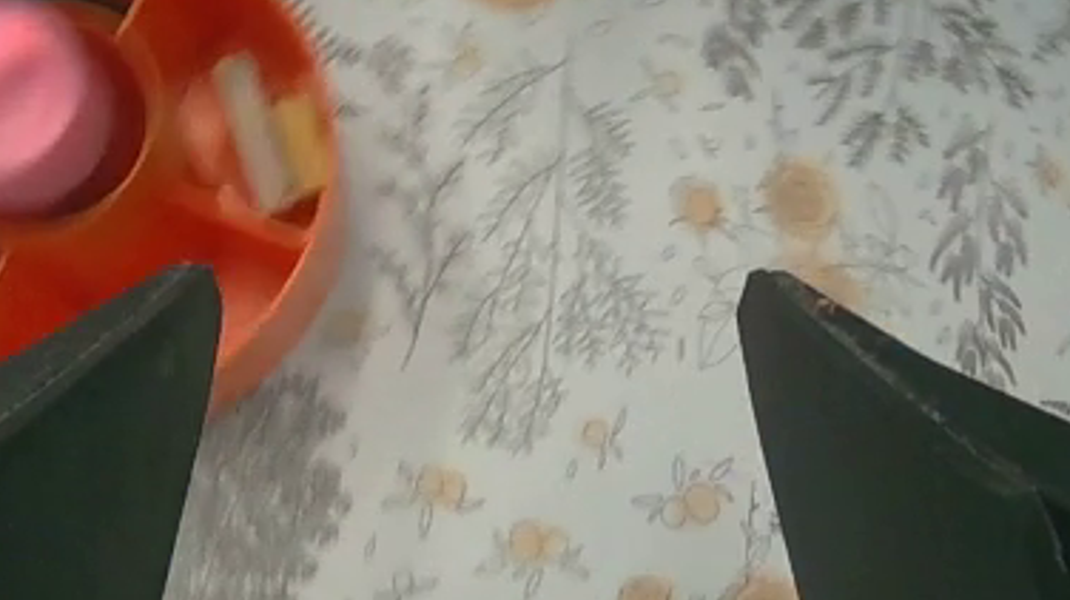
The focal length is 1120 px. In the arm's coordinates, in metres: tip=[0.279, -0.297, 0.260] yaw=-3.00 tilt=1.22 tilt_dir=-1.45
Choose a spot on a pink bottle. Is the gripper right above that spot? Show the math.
Pink bottle: at (1, 100)
Going straight down, the gripper lands at: (444, 455)
Error right in the picture ≈ -0.100 m
Error up in the picture ≈ 0.059 m
Picture right, in the arm's axes = (cos(yaw), sin(yaw)) = (cos(-3.00), sin(-3.00)) = (-0.990, -0.141)
Picture up, in the arm's axes = (-sin(yaw), cos(yaw)) = (0.141, -0.990)
Move = error right × picture right + error up × picture up = -0.100 × (-0.990, -0.141) + 0.059 × (0.141, -0.990) = (0.107, -0.044) m
Goal = tip + move = (0.279, -0.297) + (0.107, -0.044) = (0.386, -0.341) m
Length of the move = √(0.107² + (-0.044)²) = 0.116 m
Lined up (within 0.02 m)? 0.116 ≥ 0.02, so no
